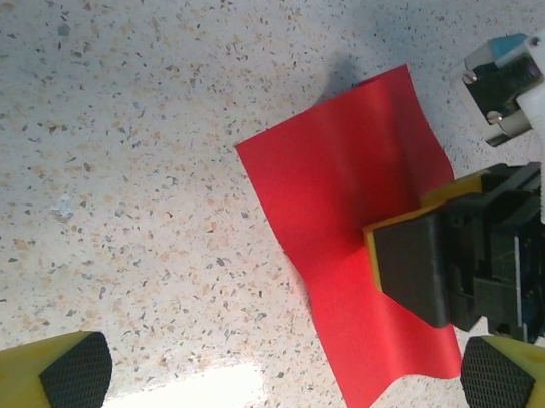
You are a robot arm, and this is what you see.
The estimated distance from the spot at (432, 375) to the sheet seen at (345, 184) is 15 cm.
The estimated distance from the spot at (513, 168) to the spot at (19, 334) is 24 cm.
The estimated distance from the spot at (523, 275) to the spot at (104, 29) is 20 cm.
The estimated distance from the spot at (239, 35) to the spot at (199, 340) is 15 cm.
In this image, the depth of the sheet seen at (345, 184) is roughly 23 cm.
